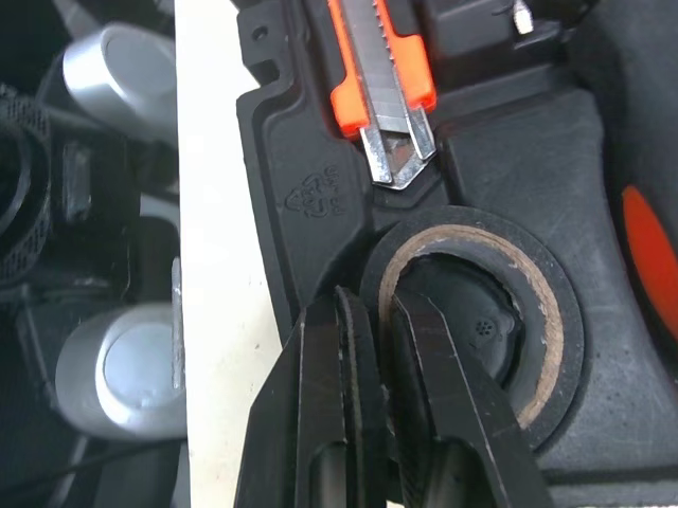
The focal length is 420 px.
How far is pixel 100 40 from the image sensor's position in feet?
1.005

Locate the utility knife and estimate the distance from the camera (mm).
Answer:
[381,64], 115 mm

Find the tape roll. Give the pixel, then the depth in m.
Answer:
[563,327], 0.085 m

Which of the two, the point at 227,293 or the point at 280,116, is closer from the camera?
the point at 280,116

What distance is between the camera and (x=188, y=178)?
154 millimetres

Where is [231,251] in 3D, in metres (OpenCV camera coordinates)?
(-0.037, -0.002, 0.143)

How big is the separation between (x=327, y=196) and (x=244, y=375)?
0.210 ft

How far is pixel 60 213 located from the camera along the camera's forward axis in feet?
0.897

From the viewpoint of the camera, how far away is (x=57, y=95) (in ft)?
1.030

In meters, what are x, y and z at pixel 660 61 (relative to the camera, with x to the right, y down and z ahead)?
(0.070, -0.042, 0.090)

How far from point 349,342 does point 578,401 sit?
5.1 centimetres

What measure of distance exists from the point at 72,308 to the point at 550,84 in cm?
30.7

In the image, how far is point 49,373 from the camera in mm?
272

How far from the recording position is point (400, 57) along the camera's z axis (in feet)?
0.372

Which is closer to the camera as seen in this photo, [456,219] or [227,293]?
[456,219]

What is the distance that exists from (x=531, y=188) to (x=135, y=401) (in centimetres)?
26.7

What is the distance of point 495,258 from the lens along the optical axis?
0.300 ft

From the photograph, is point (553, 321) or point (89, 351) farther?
point (89, 351)

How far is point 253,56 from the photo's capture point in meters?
0.117
